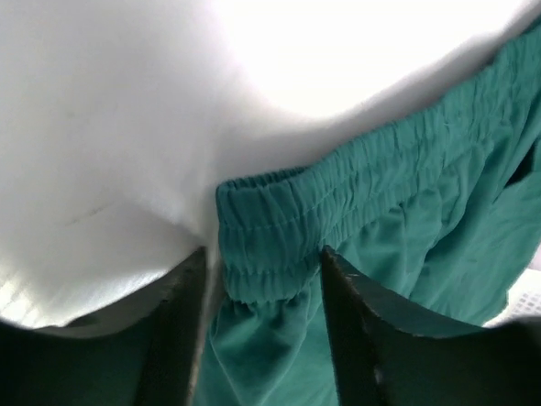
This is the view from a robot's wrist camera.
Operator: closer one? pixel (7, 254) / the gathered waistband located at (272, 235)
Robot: Pixel (7, 254)
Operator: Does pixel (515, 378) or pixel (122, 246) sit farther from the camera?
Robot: Pixel (122, 246)
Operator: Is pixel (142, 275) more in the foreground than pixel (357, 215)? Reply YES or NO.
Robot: YES
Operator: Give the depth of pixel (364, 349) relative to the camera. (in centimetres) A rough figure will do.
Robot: 8 cm
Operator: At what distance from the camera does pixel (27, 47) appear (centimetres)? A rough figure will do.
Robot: 9 cm
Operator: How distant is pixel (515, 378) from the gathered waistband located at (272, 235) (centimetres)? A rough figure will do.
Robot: 10 cm
